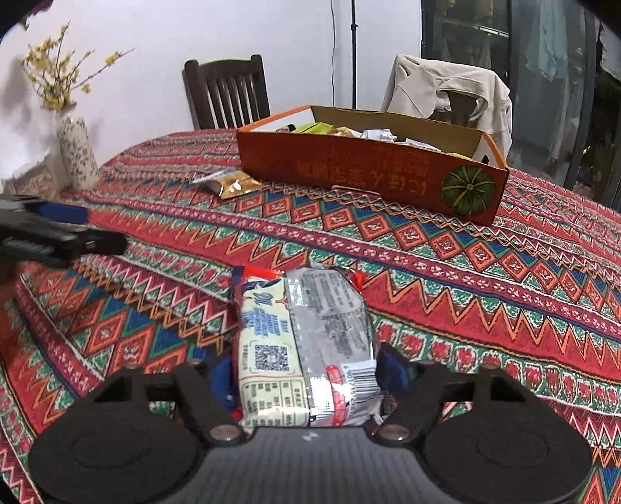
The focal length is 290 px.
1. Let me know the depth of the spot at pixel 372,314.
~0.189 meters
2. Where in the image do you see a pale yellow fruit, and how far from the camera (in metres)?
not visible
